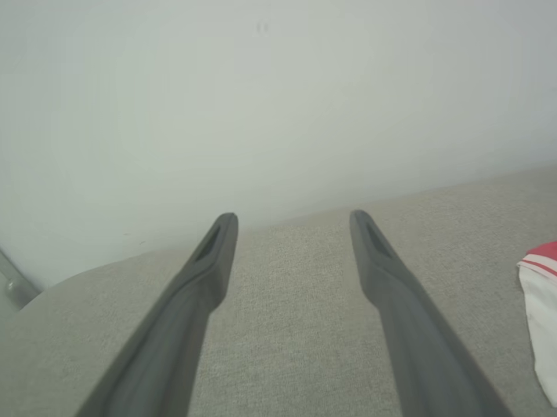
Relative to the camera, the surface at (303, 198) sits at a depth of 603 mm.
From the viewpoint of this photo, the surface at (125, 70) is 478 mm away.
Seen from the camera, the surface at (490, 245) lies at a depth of 273 mm.
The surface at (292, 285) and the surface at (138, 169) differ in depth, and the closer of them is the surface at (292, 285).
